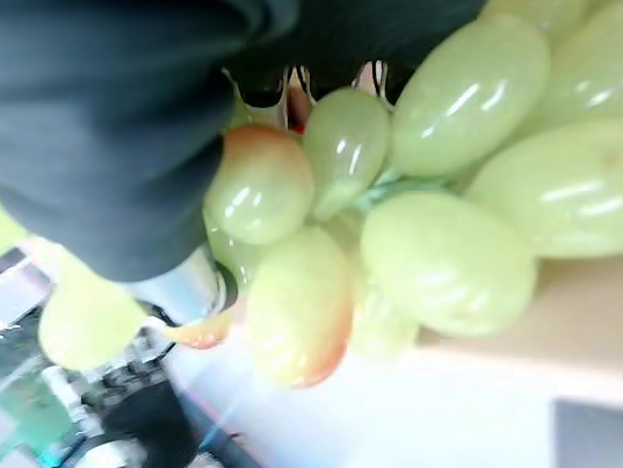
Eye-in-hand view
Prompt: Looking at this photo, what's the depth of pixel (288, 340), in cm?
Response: 8.1

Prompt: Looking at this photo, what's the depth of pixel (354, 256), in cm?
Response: 8.7

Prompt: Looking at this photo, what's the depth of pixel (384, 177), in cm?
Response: 8.7

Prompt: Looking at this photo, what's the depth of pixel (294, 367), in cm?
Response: 8.2

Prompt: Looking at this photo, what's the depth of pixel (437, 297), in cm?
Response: 7.1

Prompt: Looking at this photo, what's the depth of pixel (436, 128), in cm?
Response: 7.5

